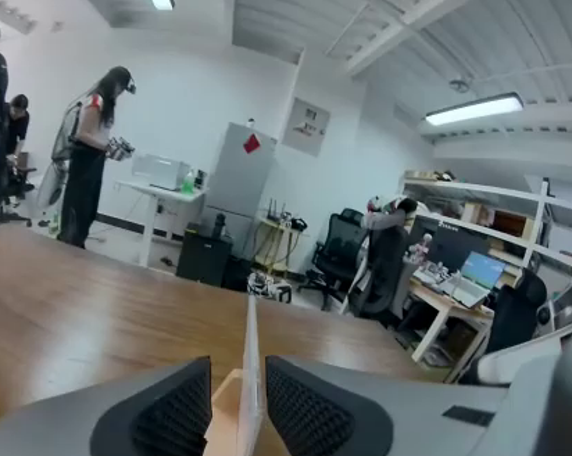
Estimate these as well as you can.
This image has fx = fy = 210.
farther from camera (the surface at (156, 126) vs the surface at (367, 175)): the surface at (367, 175)
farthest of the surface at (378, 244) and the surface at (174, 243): the surface at (174, 243)
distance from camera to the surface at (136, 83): 1.97 m
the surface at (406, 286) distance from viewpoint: 1.40 m
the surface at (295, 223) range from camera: 2.25 m
